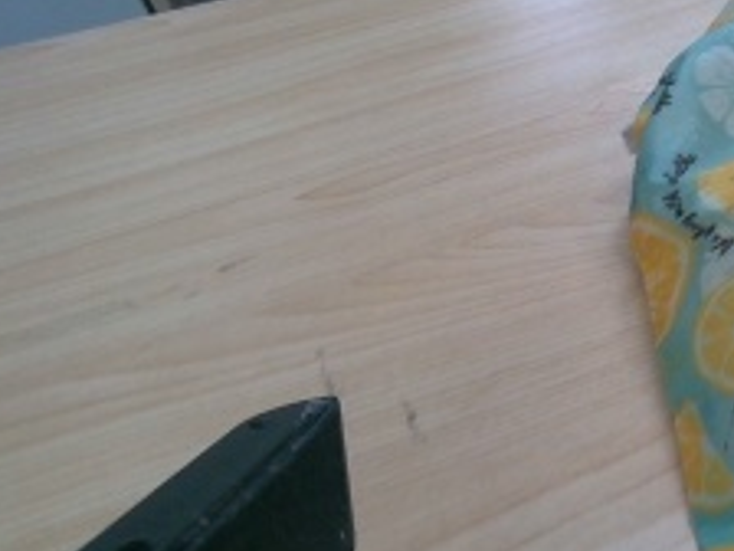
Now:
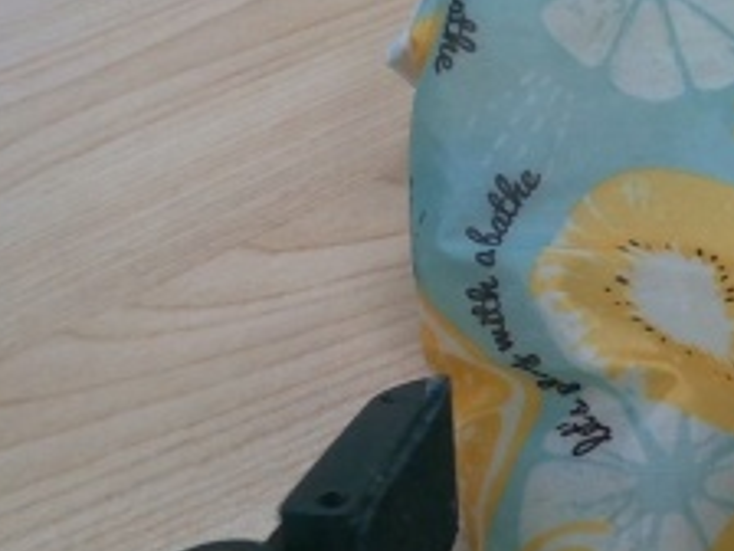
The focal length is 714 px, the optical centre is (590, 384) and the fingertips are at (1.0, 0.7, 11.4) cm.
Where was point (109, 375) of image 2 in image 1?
[451, 273]
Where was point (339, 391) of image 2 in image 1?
[572, 285]
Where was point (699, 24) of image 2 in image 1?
out of view
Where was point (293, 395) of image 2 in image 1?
[549, 285]
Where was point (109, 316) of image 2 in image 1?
[450, 249]
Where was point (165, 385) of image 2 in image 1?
[480, 279]
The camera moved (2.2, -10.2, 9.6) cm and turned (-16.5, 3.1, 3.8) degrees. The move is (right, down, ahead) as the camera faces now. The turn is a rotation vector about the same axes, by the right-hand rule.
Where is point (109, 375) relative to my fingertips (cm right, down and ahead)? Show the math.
Same point in image 1: (451, 273)
Lens distortion: small
Without the rotation = (451, 273) rotated by (16.5, -3.1, -3.8) degrees = (380, 55)
Parallax in y = 55 − 375 = -320 px
Pixels from centre = 55 − 384 = -329 px
Depth = (focal length × move down − pixels from centre × move ahead) ÷ parallax = (714 × (-10.2) − (-329) × 9.6) ÷ (-320) = (-7282.8 − (-3158.4)) ÷ (-320) = -4124.4 ÷ (-320) = 12.9 cm
Right of the camera = (x − centre x) × depth ÷ focal length = (109 − 590) × 12.9 ÷ 714 = -8.7 cm
Down from the camera = (y − centre y) × depth ÷ focal length = (375 − 384) × 12.9 ÷ 714 = -0.2 cm
From the fingertips = (right, down, depth) − fingertips = (-8.7, -0.2, 12.9) − (1.0, 0.7, 11.4) = (-9.7, -0.9, 1.5) cm
Between the fingers? no
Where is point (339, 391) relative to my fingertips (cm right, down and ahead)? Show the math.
Same point in image 1: (572, 285)
Lens distortion: small
Without the rotation = (572, 285) rotated by (16.5, -3.1, -3.8) degrees = (515, 63)
Parallax in y = 63 − 391 = -328 px
Pixels from centre = 63 − 384 = -321 px
Depth = (focal length × move down − pixels from centre × move ahead) ÷ parallax = (714 × (-10.2) − (-321) × 9.6) ÷ (-328) = (-7282.8 − (-3081.6)) ÷ (-328) = -4201.2 ÷ (-328) = 12.8 cm
Right of the camera = (x − centre x) × depth ÷ focal length = (339 − 590) × 12.8 ÷ 714 = -4.5 cm
Down from the camera = (y − centre y) × depth ÷ focal length = (391 − 384) × 12.8 ÷ 714 = 0.1 cm
From the fingertips = (right, down, depth) − fingertips = (-4.5, 0.1, 12.8) − (1.0, 0.7, 11.4) = (-5.5, -0.6, 1.4) cm
Between the fingers? no
